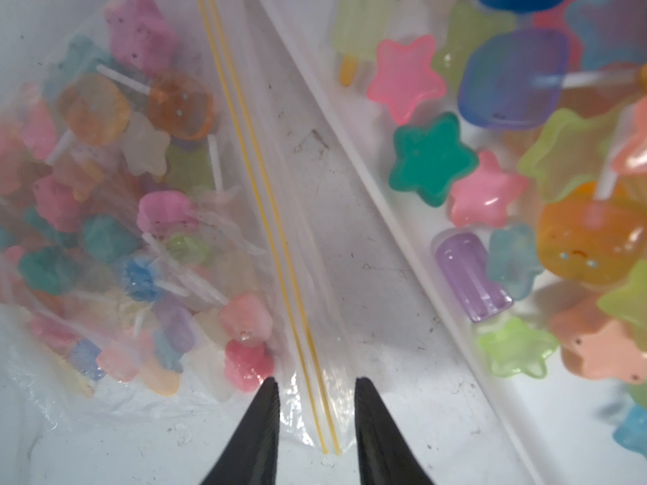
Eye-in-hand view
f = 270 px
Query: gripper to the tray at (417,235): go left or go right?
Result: Right, that's it.
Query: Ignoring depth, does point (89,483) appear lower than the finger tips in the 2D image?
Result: Yes.
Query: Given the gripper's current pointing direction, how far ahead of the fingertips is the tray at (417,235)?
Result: Around 2.1 cm to go.
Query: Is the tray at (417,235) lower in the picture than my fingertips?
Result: No.
